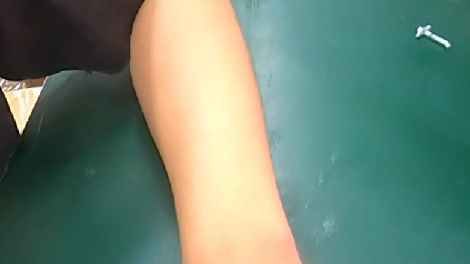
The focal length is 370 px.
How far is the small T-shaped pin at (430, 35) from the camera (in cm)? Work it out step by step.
Edges: (415, 31), (451, 43)
Real span ≈ 3.2 cm
Apparent span = √((451 - 415)² + (43 - 31)²) = 38 px
Depth = focal length · real span / apparent span = 370 · 3.2 / 38 = 31.2 cm
